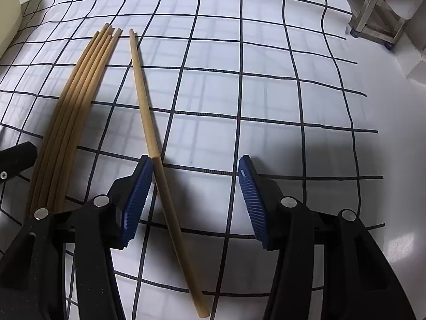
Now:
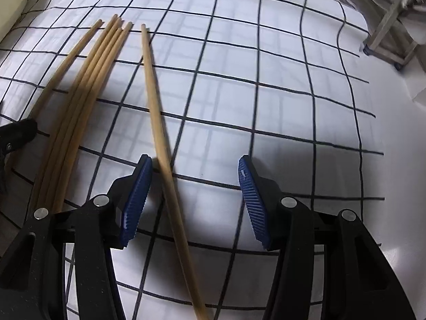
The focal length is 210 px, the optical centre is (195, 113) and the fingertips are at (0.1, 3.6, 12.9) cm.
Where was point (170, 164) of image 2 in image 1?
[161, 155]
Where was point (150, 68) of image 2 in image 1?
[139, 69]
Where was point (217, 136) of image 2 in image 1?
[204, 126]
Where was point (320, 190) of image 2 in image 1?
[312, 171]
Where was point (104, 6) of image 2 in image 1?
[95, 16]
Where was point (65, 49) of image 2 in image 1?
[61, 59]
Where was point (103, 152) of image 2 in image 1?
[99, 149]
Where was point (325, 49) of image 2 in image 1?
[309, 35]
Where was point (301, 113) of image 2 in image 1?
[286, 97]
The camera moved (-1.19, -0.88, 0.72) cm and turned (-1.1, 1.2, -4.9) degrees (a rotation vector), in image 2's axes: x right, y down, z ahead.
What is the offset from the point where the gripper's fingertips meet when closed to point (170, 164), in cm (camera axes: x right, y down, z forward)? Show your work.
In image 1: (161, 155)
Lens distortion: small
Corrected for the turn = (161, 155) rotated by (1.1, -1.2, 4.9) degrees = (153, 148)
Parallax in x = 153 - 170 = -17 px
Pixels from centre = 153 - 195 = -42 px
Depth = (focal length * move right - pixels from centre * move ahead) / parallax = (210 * (-1.19) - (-42) * 0.72) / (-17) = (-249.9 - (-30.24)) / (-17) = -219.66 / (-17) = 12.9 cm
Right of the camera = (x - centre x) * depth / focal length = (170 - 195) * 12.9 / 210 = -1.5 cm
Down from the camera = (y - centre y) * depth / focal length = (164 - 113) * 12.9 / 210 = 3.1 cm
Offset = (right, down, depth) - fingertips = (-1.5, 3.1, 12.9) - (0.1, 3.6, 12.9) = (-1.6, -0.5, 0.0) cm
Between the fingers? yes
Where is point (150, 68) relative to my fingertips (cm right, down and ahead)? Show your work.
In image 1: (139, 69)
Lens distortion: too large to triangulate
Depth: about 15.8 cm
Right of the camera: about -3.5 cm
Down from the camera: about -3.5 cm
Offset = (right, down, depth) - fingertips = (-3.5, -3.5, 15.8) - (0.1, 3.6, 12.9) = (-3.6, -7.1, 2.9) cm
Between the fingers? no
